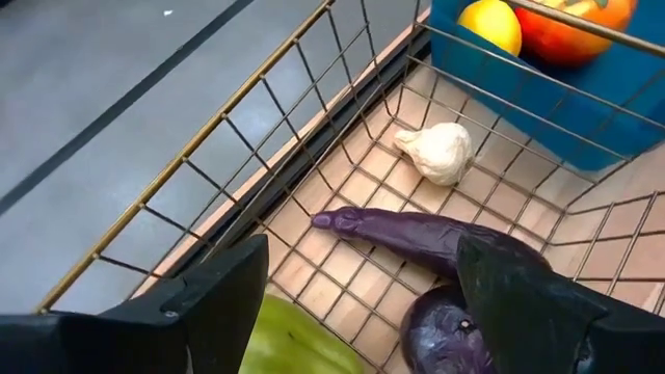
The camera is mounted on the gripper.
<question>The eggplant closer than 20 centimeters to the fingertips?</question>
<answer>yep</answer>
